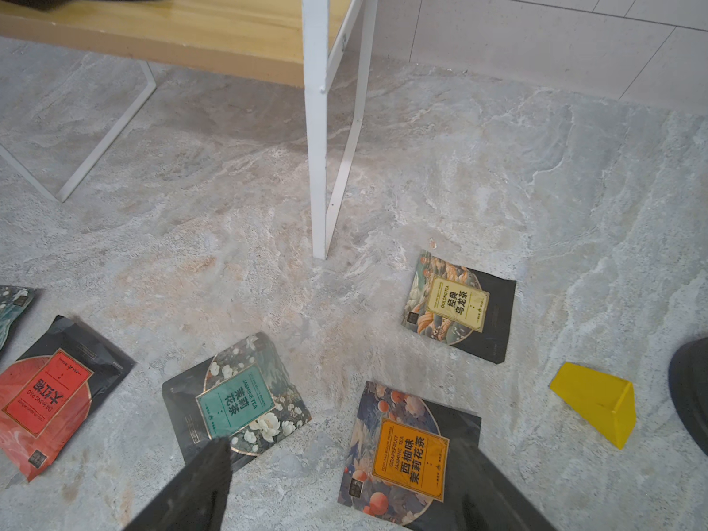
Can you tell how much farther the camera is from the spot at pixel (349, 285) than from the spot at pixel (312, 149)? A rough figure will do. ~98 millimetres
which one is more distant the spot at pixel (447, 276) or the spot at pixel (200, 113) the spot at pixel (200, 113)
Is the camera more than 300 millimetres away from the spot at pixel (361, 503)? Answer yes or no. no
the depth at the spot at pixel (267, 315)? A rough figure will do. ~260 millimetres
